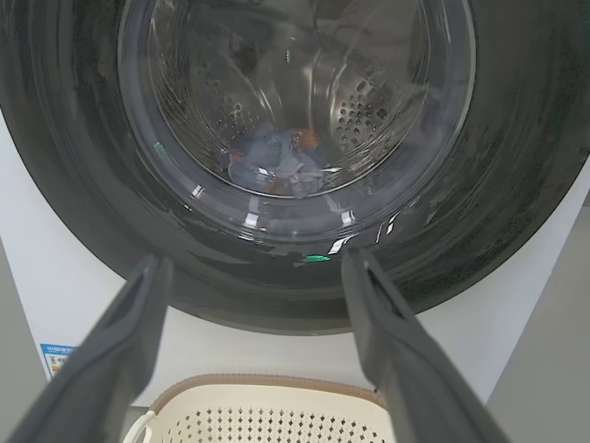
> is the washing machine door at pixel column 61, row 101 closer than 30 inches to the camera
Yes.
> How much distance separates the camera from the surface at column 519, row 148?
13.4 inches.
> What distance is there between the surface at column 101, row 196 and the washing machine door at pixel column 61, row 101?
3.5 inches.
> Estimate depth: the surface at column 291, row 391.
19.9 inches.
